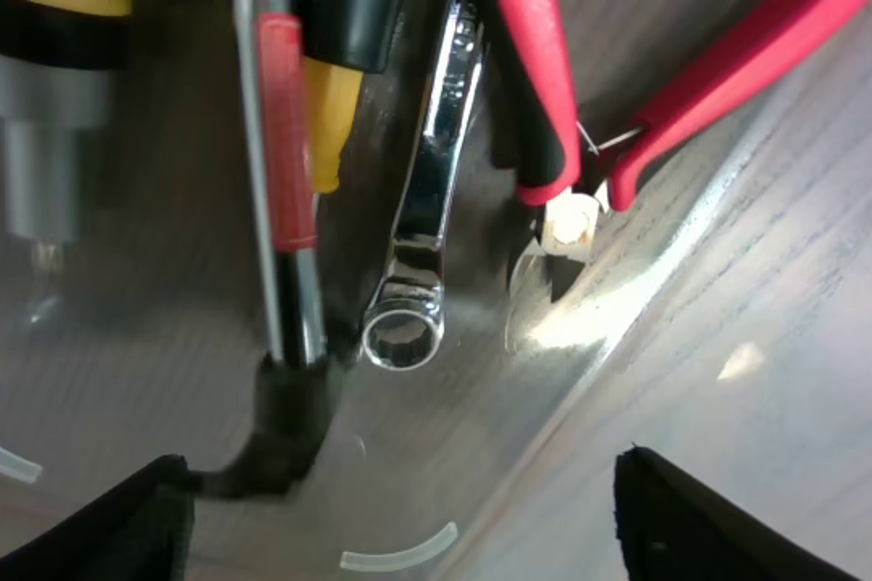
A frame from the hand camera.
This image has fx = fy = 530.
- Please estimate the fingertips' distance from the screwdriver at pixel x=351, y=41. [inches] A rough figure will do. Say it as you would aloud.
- Three inches.
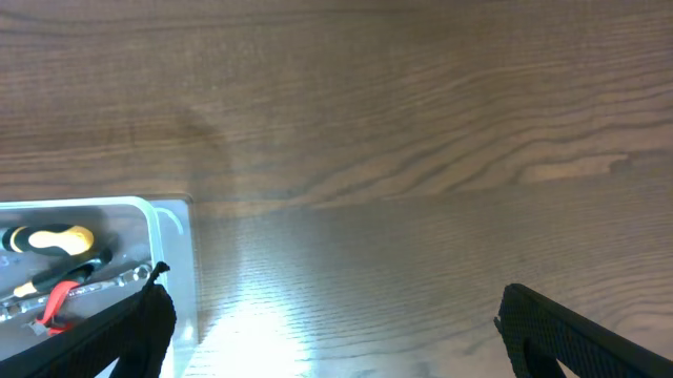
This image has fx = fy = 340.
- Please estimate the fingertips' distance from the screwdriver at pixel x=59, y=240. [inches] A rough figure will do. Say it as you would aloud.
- Thirteen inches.
